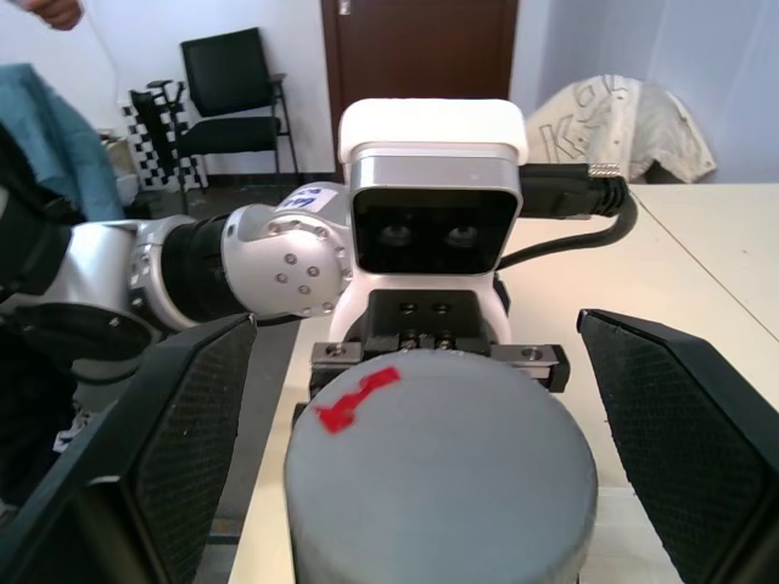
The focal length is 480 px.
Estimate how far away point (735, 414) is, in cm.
6.1
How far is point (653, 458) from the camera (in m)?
0.076
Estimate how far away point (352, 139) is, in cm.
12.5
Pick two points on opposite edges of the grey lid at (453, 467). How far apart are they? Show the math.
Actual size ≈ 5.0 cm
Edge pixels: (286, 467), (594, 467)
Size in pixels = 594 - 286 = 308 px
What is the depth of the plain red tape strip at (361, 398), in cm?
8.4
